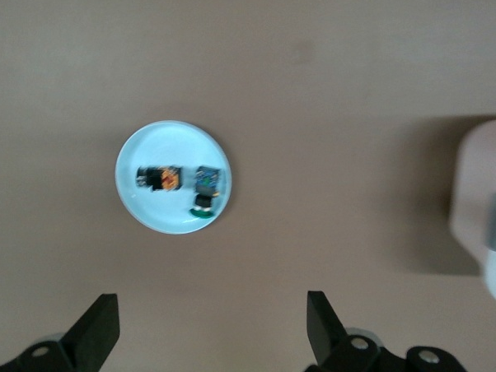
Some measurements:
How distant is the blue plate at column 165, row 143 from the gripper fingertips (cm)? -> About 37.4 cm
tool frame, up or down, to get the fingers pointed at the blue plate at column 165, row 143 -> Up
